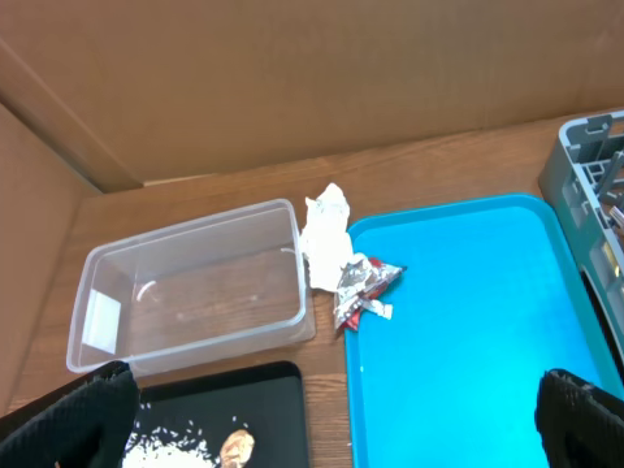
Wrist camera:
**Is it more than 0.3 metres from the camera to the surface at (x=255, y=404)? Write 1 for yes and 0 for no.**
1

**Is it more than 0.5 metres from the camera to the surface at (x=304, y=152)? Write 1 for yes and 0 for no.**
1

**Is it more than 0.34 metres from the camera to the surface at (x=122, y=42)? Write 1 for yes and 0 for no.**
1

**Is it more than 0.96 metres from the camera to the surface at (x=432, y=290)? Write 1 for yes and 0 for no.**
0

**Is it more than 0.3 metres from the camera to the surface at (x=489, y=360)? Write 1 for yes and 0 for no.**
1

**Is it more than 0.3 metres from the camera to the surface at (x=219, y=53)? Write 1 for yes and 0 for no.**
1

